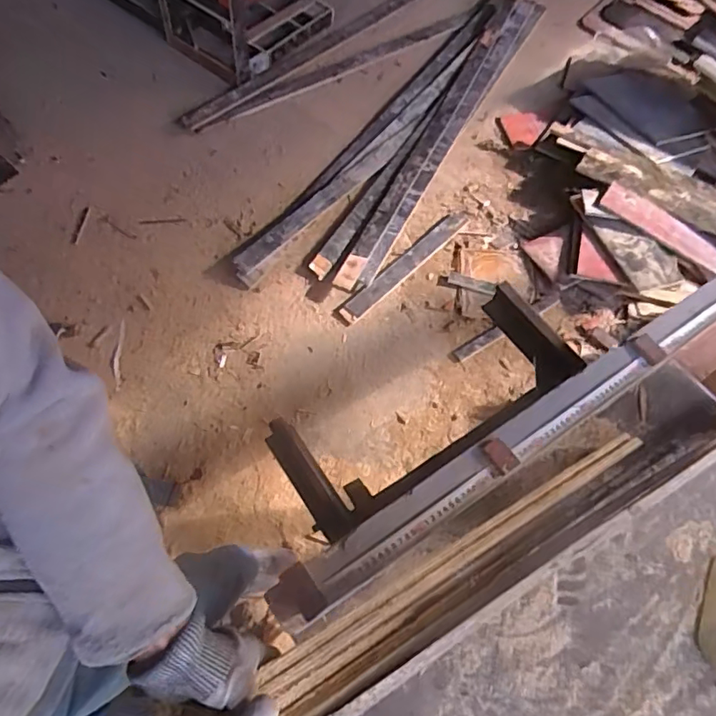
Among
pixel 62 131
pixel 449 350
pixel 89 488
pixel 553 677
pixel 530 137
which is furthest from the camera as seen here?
pixel 530 137

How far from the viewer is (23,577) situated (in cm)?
45.2

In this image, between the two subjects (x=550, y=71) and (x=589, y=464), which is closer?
(x=589, y=464)

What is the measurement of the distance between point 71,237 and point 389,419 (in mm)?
1162

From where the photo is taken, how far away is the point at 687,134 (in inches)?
80.85

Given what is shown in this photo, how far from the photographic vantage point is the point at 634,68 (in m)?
2.267

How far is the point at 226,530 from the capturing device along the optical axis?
139.0 centimetres

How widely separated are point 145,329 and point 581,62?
2.072m

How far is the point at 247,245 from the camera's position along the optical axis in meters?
1.769

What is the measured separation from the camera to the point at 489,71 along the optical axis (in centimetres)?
219.0

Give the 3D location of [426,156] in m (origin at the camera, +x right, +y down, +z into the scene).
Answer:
(0.253, -0.739, 1.984)

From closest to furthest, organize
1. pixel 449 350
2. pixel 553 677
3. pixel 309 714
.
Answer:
pixel 309 714 → pixel 553 677 → pixel 449 350

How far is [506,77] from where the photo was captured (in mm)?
2212

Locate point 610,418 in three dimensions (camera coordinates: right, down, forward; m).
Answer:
(0.380, 0.091, 0.813)

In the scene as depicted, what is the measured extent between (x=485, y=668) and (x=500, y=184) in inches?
69.35

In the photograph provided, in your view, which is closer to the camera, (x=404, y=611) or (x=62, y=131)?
(x=404, y=611)

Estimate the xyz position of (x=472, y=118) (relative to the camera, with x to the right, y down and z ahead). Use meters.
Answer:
(0.455, -0.948, 2.141)

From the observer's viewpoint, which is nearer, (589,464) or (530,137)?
(589,464)

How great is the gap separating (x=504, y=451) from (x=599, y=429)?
20.0 centimetres

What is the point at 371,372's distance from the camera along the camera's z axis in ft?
5.419

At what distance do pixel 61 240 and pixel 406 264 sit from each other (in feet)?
3.640

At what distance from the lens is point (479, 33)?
7.279 ft

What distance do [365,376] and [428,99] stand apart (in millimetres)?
1177
